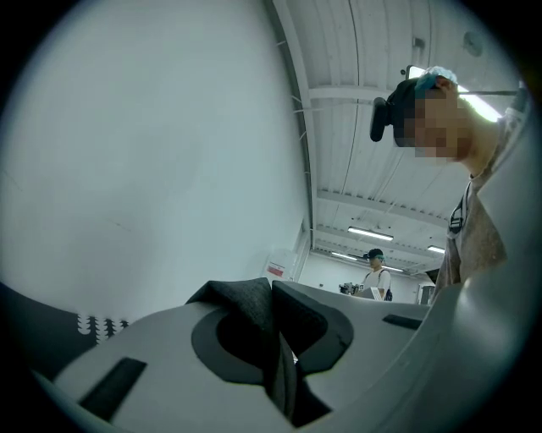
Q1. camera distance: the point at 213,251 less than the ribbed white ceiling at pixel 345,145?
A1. Yep.

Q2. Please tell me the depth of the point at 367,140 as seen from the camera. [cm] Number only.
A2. 132.6

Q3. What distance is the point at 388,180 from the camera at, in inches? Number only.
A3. 65.4

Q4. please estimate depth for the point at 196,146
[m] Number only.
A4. 0.464

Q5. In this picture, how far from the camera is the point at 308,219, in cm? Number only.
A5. 357.3

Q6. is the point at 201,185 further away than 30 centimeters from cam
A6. Yep.

